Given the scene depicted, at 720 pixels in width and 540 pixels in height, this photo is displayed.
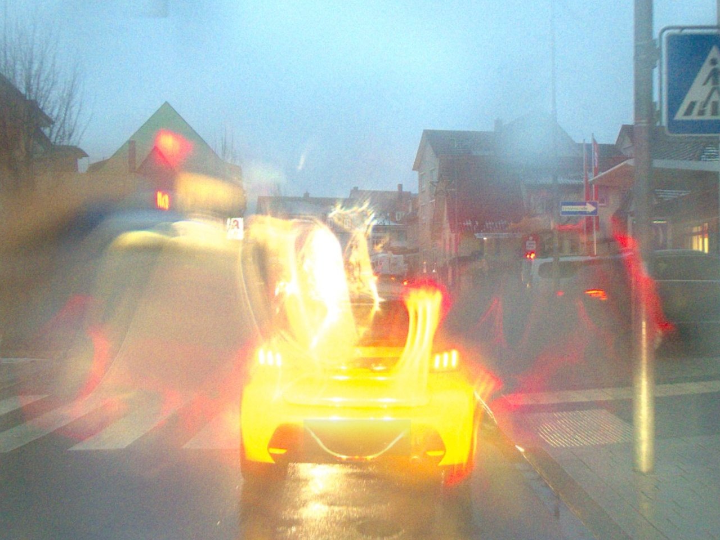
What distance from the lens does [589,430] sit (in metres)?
8.57

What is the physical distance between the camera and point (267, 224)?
56.9 meters

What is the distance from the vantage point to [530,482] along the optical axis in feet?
22.3

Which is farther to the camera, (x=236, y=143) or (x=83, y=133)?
(x=236, y=143)

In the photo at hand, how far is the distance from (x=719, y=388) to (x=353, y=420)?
6.25m

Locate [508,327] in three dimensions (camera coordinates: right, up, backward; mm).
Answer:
(3876, -1430, -23789)

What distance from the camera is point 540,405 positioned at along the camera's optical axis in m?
10.2

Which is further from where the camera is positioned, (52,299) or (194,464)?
(52,299)

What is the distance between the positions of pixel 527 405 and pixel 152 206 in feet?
96.2

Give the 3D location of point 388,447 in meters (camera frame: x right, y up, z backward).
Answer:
(0.18, -1.10, -5.91)

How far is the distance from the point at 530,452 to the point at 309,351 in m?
2.62

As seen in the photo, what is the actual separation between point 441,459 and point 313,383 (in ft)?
3.16

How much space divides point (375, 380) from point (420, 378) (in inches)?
11.8

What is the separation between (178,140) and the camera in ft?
229

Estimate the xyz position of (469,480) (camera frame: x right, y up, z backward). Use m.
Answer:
(0.73, -1.34, -6.06)

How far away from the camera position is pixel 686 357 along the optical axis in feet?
46.0

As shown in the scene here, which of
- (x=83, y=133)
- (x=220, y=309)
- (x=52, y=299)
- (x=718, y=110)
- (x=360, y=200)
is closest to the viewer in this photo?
(x=360, y=200)

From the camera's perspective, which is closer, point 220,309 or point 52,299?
point 220,309

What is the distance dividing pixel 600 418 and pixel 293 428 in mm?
4311

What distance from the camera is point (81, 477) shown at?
697cm

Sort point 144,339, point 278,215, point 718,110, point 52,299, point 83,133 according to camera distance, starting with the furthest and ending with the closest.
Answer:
point 278,215 → point 52,299 → point 144,339 → point 83,133 → point 718,110

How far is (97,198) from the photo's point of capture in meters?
35.0

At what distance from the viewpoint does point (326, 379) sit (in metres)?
6.03
